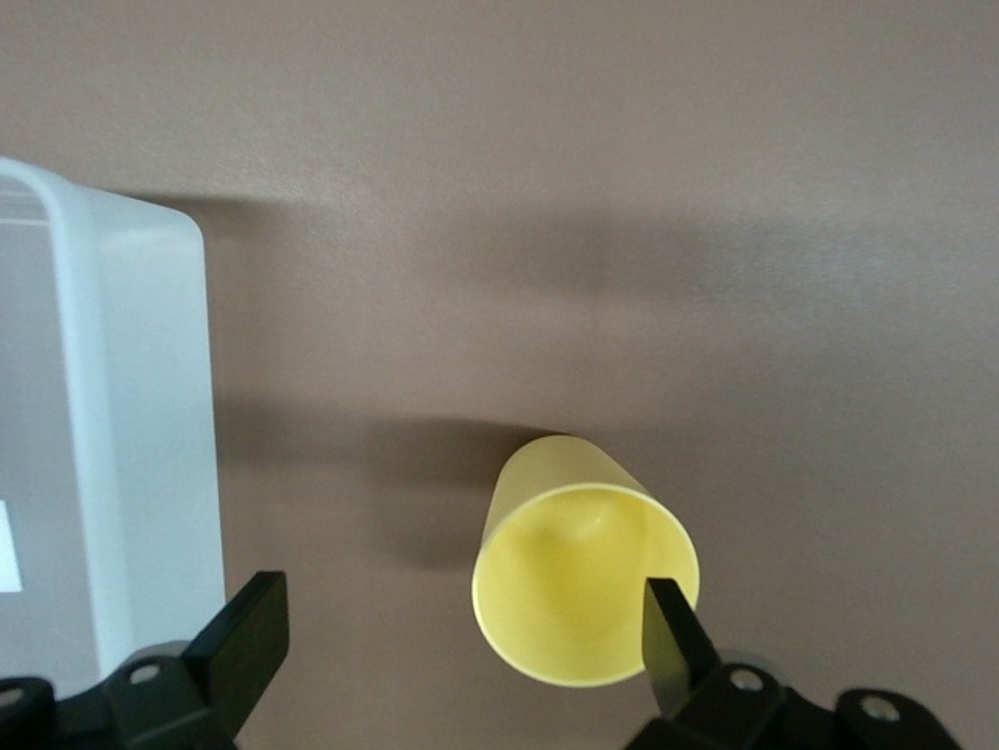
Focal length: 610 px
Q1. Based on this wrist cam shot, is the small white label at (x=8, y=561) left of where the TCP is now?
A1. Yep

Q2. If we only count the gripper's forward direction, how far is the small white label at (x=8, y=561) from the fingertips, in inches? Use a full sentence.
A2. The forward distance from the fingertips along the gripper's pointing direction to the small white label at (x=8, y=561) is 4 in.

